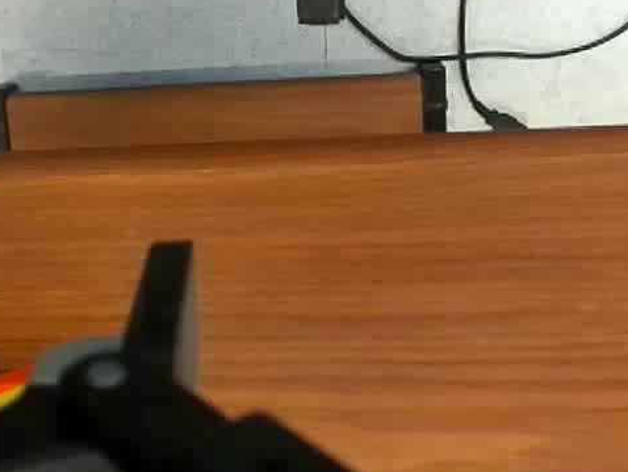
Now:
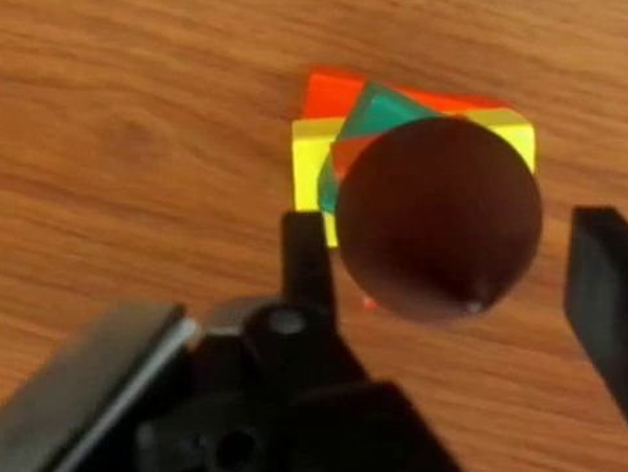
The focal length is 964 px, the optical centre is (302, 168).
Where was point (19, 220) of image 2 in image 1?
out of view
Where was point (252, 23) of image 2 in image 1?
out of view
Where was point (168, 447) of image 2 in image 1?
on the gripper
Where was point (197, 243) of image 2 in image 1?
out of view
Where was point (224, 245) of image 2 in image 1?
out of view
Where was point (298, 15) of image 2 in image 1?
out of view
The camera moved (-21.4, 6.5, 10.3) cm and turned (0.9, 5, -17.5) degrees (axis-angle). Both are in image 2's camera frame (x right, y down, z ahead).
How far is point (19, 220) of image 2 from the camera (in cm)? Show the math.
In image 1: out of view, so can't triangulate
Estimated depth ~ 30.4 cm
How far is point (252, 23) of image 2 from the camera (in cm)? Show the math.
In image 1: out of view, so can't triangulate
Estimated depth ~ 29.1 cm
